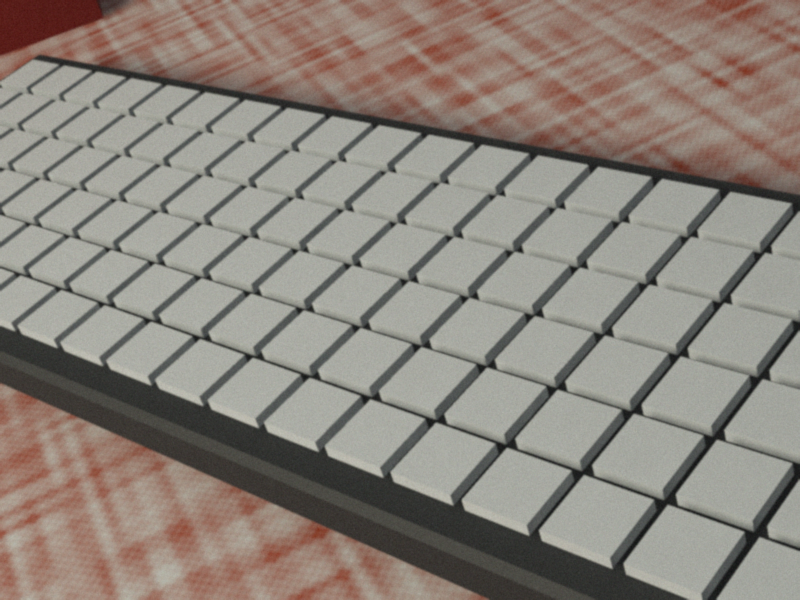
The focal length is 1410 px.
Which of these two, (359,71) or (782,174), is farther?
(359,71)

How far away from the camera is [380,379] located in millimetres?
319

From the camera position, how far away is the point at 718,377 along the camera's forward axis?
0.29 m

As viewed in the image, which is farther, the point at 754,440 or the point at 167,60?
the point at 167,60

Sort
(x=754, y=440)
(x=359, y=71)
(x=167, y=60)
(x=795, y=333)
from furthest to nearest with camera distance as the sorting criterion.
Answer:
(x=167, y=60), (x=359, y=71), (x=795, y=333), (x=754, y=440)

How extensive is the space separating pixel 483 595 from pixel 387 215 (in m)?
0.12

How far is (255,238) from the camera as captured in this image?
385 mm

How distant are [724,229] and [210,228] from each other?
5.58 inches

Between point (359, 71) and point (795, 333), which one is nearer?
point (795, 333)

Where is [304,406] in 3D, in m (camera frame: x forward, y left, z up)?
(0.317, 0.022, -0.024)

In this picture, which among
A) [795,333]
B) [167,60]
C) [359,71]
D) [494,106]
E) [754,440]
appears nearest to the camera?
[754,440]

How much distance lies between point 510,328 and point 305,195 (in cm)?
9.5

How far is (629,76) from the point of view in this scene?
0.43 meters

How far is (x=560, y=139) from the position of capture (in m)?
0.41

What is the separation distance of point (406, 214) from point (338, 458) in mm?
91

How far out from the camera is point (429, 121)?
1.442 feet

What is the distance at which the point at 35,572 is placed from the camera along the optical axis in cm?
32.3

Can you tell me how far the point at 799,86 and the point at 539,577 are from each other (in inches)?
7.76

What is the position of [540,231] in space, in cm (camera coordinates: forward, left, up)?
(34.7, -3.5, 1.7)

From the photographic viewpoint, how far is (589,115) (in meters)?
0.42

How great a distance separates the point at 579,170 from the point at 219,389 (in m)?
0.11

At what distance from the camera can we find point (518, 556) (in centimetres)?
27.0

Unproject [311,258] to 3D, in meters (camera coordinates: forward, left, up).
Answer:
(0.364, 0.023, 0.011)
